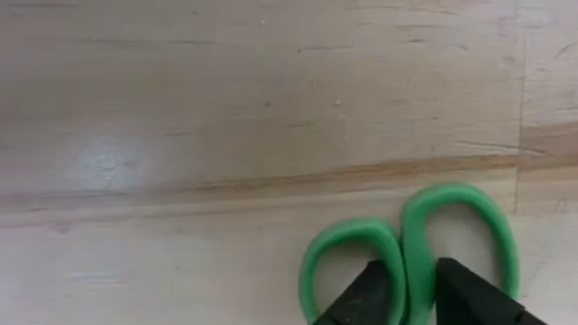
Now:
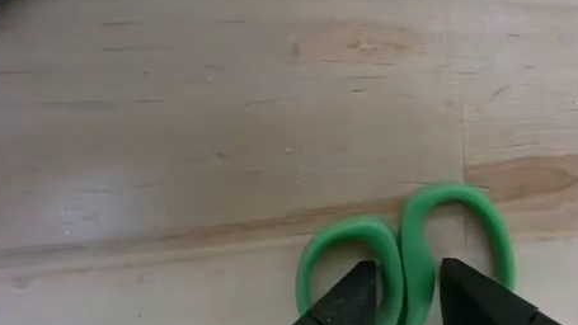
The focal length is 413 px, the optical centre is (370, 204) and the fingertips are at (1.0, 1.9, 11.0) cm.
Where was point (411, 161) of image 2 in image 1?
[465, 120]
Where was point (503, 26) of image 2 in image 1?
out of view
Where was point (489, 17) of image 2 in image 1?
out of view
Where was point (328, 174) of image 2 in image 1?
[377, 130]
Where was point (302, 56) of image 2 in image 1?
[360, 0]
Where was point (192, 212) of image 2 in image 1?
[233, 163]
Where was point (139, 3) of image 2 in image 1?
out of view
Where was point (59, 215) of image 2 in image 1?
[98, 159]
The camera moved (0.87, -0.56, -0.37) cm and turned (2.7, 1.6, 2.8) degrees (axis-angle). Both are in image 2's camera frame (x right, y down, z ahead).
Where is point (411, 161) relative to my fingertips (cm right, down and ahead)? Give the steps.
Same point in image 1: (465, 120)
Lens distortion: small
Without the rotation = (465, 120) rotated by (-2.7, -1.6, -2.8) degrees = (448, 136)
Shift in x = 448 - 411 = 37 px
Pixels from centre = 448 - 370 = 78 px
Depth = (focal length × move right - pixels from centre × move ahead) / shift = (413 × 0.87 - 78 × (-0.37)) / 37 = (359.31 - (-28.86)) / 37 = 388.17 / 37 = 10.5 cm
Right of the camera = (x - centre x) × depth / focal length = (411 - 370) × 10.5 / 413 = 1.0 cm
Down from the camera = (y - centre y) × depth / focal length = (161 - 204) × 10.5 / 413 = -1.1 cm
Offset = (right, down, depth) - fingertips = (1.0, -1.1, 10.5) - (1.0, 1.9, 11.0) = (0.0, -3.0, -0.5) cm
Is that point where the fingertips would close? no
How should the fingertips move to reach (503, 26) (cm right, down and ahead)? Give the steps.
Same point in image 1: out of view, so can't triangulate
Estimated depth ≈ 9.4 cm
Right of the camera = (x - centre x) × depth / focal length = (503 - 370) × 9.4 / 413 = 3.0 cm
Down from the camera = (y - centre y) × depth / focal length = (26 - 204) × 9.4 / 413 = -4.1 cm
Offset = (right, down, depth) - fingertips = (3.0, -4.1, 9.4) - (1.0, 1.9, 11.0) = (2.0, -6.0, -1.6) cm
Is that point where the fingertips would close? no
